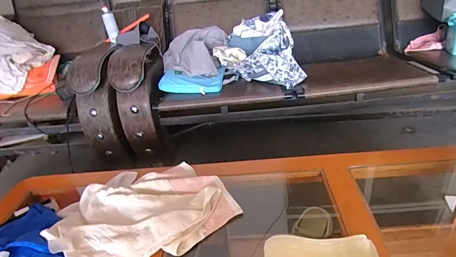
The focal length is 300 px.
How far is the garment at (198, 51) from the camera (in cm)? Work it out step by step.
Endpoints: (164, 71), (227, 34)
Actual span: about 34.5 cm
Apparent span = sqrt((227 - 164)^2 + (71 - 34)^2) = 73 px
Distance from the camera = focal length * actual span / apparent span = 300 * 34.5 / 73 = 141.8 cm
